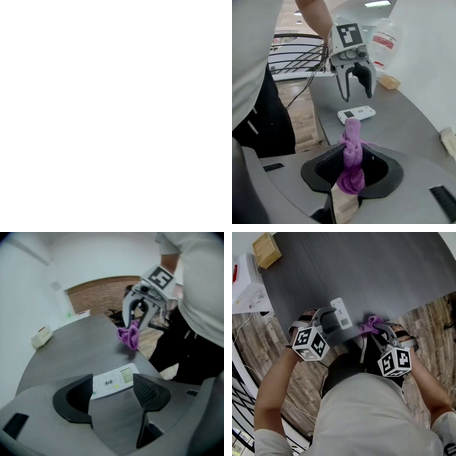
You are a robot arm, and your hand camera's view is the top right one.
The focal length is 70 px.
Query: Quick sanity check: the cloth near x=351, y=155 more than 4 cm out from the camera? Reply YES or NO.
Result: YES.
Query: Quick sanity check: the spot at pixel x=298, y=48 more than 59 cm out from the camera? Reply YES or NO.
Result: YES.
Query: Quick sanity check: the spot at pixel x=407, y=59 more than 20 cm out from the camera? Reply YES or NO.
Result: YES.
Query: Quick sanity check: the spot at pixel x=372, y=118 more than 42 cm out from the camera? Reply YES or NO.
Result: NO.
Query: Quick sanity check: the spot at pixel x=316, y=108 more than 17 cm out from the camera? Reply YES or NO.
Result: YES.
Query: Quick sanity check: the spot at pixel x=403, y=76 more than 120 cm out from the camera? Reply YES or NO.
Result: NO.
